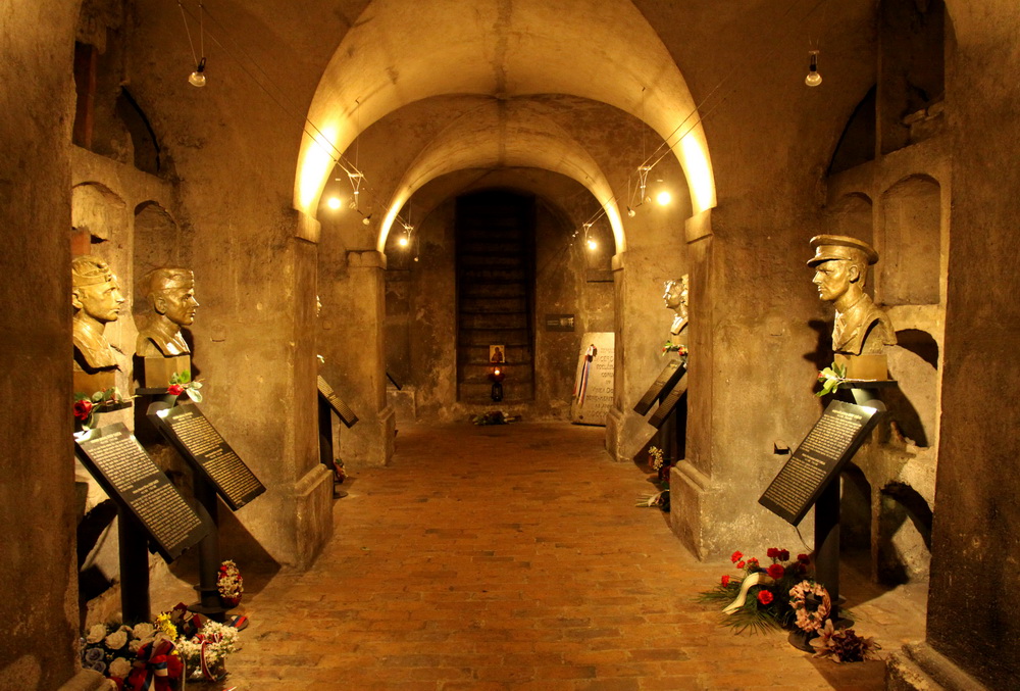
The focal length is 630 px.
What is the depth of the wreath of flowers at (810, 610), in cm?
407.8
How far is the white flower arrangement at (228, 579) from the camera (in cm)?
443.0
